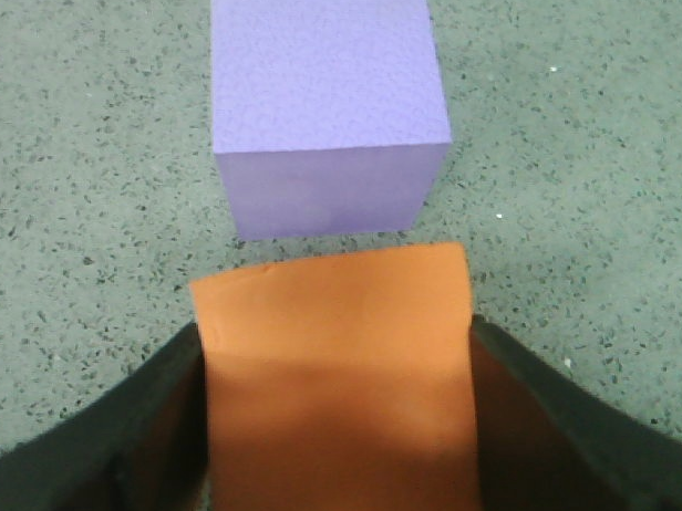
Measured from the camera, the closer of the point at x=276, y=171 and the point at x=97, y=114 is the point at x=276, y=171.
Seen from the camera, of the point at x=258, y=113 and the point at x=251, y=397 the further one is the point at x=258, y=113.
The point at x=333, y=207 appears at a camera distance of 0.167 m.
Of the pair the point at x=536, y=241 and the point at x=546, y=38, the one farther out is the point at x=546, y=38.
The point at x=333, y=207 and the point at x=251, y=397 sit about 0.077 m from each other.
